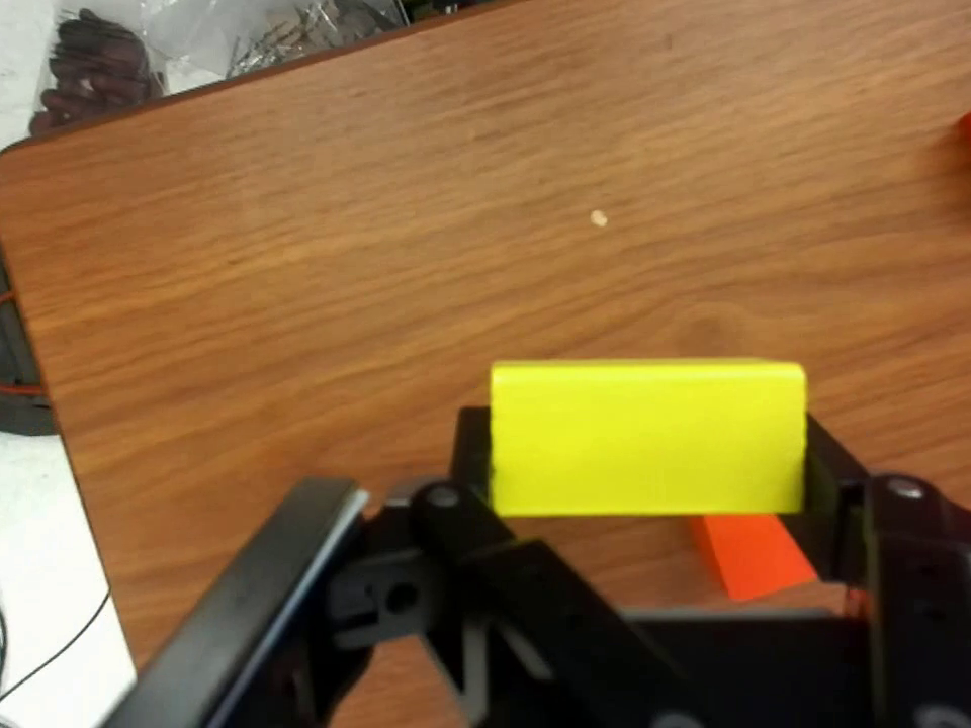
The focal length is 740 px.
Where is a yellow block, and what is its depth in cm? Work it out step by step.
Location: (647, 439)
Opposite edges: (490, 439), (807, 435)
Span in pixels = sqrt((807 - 490)^2 + (439 - 435)^2) = 317 px
True span ≈ 6.1 cm
Distance from the camera = focal length * true span / span in pixels = 740 * 6.1 / 317 = 14.2 cm
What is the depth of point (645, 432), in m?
0.141
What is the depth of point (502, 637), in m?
0.095
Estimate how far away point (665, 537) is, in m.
0.247
